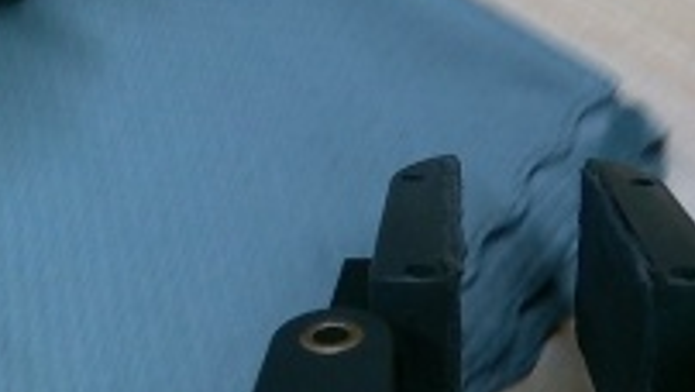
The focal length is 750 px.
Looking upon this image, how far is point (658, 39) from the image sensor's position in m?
0.13

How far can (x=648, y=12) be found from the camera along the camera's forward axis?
13.6 centimetres

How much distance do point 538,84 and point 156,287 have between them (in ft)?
0.24

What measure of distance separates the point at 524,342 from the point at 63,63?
102 millimetres

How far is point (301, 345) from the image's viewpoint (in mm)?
68

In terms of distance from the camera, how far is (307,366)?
6.5 centimetres

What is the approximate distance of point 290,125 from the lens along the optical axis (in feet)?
0.45

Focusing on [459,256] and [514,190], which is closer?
[459,256]

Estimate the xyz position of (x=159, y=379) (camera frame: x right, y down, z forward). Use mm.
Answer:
(-28, 29, 121)

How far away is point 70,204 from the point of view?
13.9 centimetres

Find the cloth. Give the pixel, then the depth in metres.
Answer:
(108,149), 0.142 metres

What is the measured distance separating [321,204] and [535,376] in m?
0.05

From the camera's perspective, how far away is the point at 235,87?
0.14 meters

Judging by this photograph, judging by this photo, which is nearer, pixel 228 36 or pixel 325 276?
pixel 325 276

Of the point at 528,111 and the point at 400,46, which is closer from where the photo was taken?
the point at 528,111

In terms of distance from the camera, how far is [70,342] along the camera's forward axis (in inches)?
4.99

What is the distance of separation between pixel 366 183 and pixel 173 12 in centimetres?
5.9

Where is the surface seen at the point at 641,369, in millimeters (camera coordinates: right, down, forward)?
(28, 17, 69)
